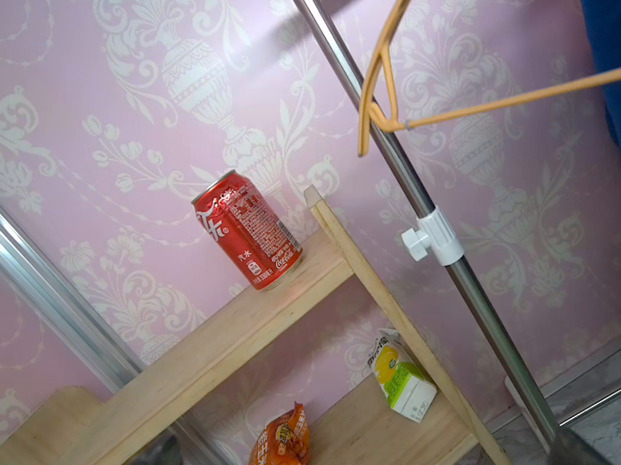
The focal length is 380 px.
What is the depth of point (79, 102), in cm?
48.1
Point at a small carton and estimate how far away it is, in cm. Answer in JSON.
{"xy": [410, 391], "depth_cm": 42.0}
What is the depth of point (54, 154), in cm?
49.3
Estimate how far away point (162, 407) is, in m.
0.314
